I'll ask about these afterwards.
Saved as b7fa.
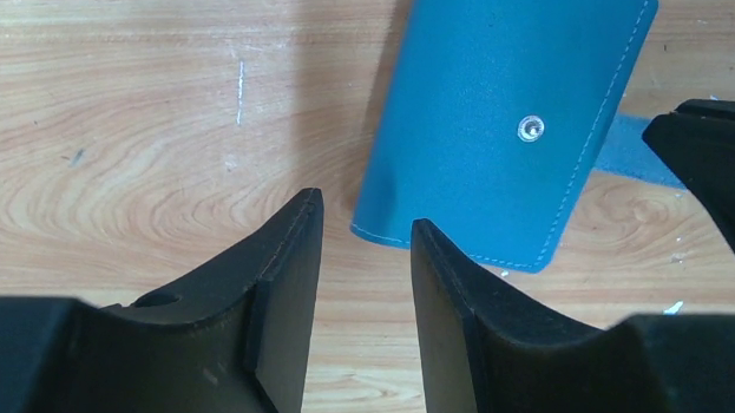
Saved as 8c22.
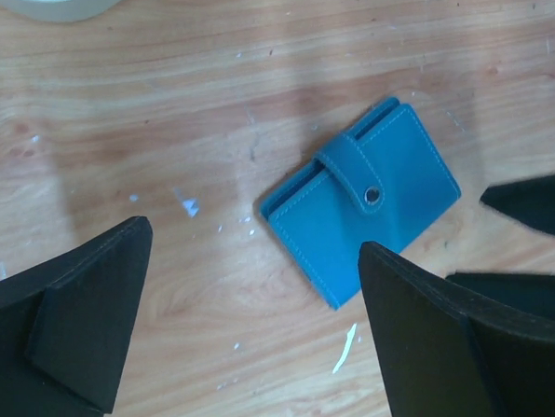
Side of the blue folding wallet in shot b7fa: right.
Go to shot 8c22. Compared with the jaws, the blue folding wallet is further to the right in the image.
